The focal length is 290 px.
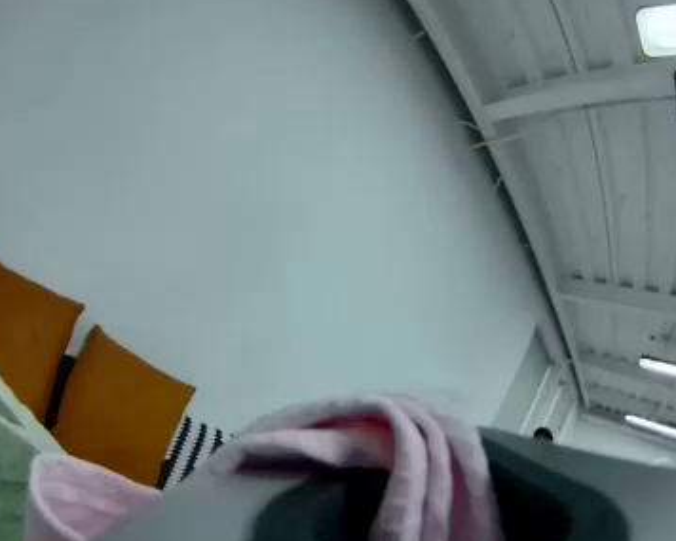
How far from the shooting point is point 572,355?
11.033 feet

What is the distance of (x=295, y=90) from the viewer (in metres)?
1.29

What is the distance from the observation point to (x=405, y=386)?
1.79 meters

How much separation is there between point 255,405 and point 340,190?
3.714 feet

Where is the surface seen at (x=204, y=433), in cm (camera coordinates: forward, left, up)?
(120.3, 64.2, -71.8)

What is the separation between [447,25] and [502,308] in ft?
7.40

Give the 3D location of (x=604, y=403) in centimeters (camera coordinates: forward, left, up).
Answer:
(396.2, -546.7, -284.6)

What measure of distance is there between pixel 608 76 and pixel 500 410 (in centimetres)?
355.1

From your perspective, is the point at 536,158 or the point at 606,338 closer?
the point at 536,158

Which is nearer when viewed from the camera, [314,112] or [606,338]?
[314,112]

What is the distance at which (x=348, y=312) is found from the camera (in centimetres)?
154.0

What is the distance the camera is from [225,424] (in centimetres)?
127.2

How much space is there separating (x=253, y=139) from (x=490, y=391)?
9.170 ft

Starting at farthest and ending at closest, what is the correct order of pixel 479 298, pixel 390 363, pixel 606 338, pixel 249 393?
pixel 606 338
pixel 479 298
pixel 390 363
pixel 249 393

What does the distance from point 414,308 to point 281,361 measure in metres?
0.88

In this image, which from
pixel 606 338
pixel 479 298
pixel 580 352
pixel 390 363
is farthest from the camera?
pixel 580 352

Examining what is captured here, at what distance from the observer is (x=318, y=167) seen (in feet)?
4.56

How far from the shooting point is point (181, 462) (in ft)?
3.56

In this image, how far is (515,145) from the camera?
1.76 meters

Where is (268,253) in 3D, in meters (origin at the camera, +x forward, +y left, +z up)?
(1.322, 0.311, 0.077)

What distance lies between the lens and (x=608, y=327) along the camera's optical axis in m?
2.60

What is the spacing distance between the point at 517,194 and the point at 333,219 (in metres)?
1.52

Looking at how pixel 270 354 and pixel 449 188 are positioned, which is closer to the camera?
pixel 270 354
